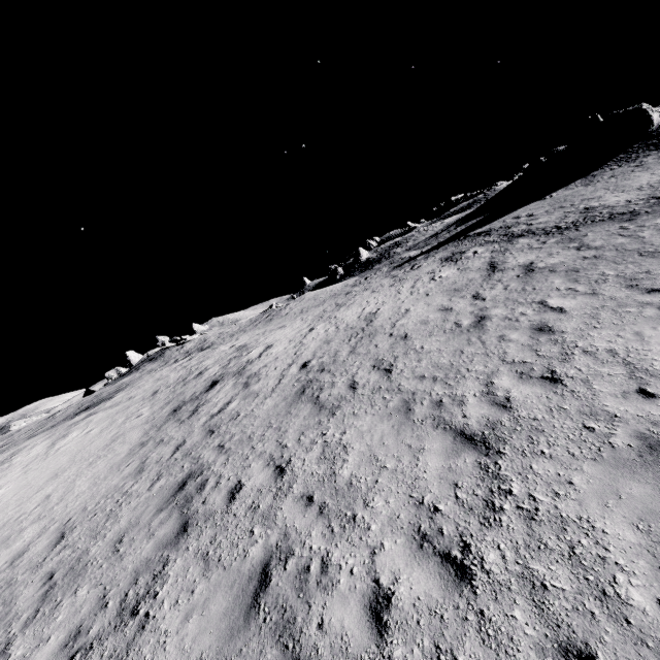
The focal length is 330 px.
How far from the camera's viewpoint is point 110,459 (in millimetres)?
11164

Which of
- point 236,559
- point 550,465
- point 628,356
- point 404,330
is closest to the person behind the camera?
point 550,465

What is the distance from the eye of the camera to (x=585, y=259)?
1120cm

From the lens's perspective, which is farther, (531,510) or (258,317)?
(258,317)

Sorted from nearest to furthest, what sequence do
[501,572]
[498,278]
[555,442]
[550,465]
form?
[501,572], [550,465], [555,442], [498,278]

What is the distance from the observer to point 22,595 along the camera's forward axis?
6656 mm

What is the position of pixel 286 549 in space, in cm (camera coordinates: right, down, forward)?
(-70, 350, 528)

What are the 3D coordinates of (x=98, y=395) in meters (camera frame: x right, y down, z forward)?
(-20.04, 5.67, 28.56)

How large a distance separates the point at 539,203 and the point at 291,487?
2702cm

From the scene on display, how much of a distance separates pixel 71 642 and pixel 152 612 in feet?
4.67

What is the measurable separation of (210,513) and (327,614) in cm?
362

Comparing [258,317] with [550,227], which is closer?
[550,227]

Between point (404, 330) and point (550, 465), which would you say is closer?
point (550, 465)

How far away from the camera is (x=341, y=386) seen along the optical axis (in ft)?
32.4

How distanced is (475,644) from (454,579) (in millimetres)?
641

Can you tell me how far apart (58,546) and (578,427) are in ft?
36.7

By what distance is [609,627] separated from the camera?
3.05 metres

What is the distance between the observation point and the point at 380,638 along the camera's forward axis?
12.1 feet

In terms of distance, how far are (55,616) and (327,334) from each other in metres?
12.1

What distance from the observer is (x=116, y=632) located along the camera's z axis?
509cm

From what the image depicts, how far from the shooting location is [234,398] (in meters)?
12.5

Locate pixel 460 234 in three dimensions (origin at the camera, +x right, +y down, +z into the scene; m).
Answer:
(11.60, -8.48, 29.34)

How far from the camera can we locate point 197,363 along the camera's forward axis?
22.4 metres
